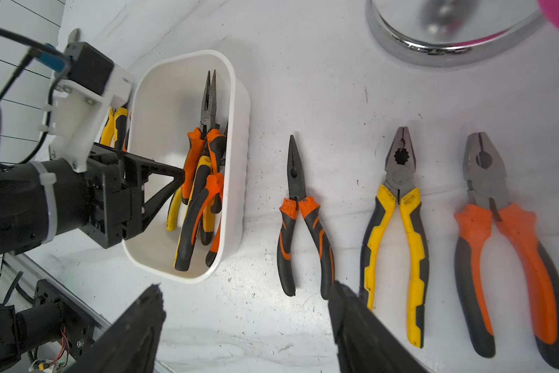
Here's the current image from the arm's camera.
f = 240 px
[request] Measure how far the storage box seen at column 238, row 133 is from the gripper's fingertips. (in centimetres)
[reply] 18.8 centimetres
[request] Gripper needs to go left or right to reach the pliers seen at column 202, row 178?
[reply] left
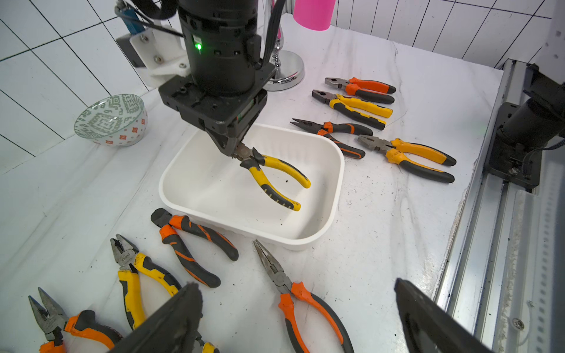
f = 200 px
[request] Measure how far the yellow-handled pliers seen at column 255, row 173 is from the gripper's fingertips. (in centimetres)
[reply] 15.4 centimetres
[request] Gripper needs to go left or right to reach the storage box seen at column 334, row 196?
[reply] right
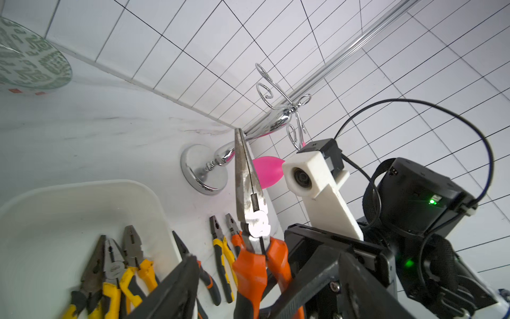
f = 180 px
[request] Measure how far the storage box seen at column 83, row 204 is from the gripper's fingertips. (in centimetres)
[reply] 31.4 centimetres
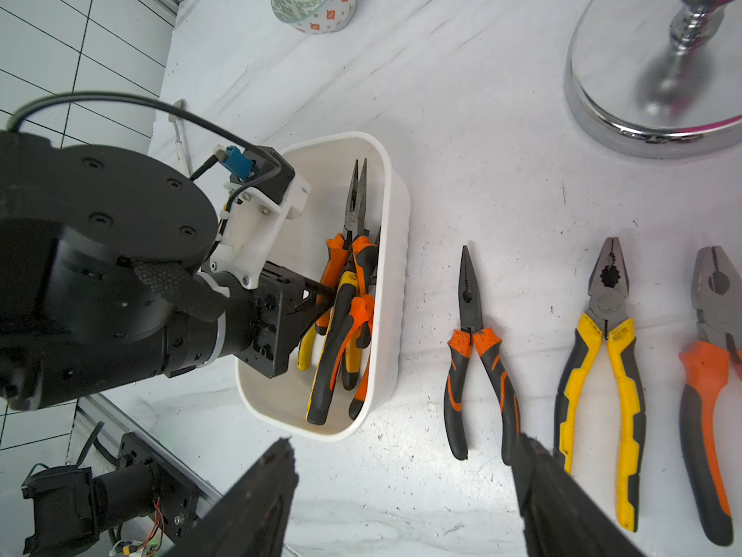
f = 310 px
[request] Measure how far the white storage box seen at column 397, row 202 is from the gripper's fingertips. (in centimetres)
[reply] 20.1 centimetres
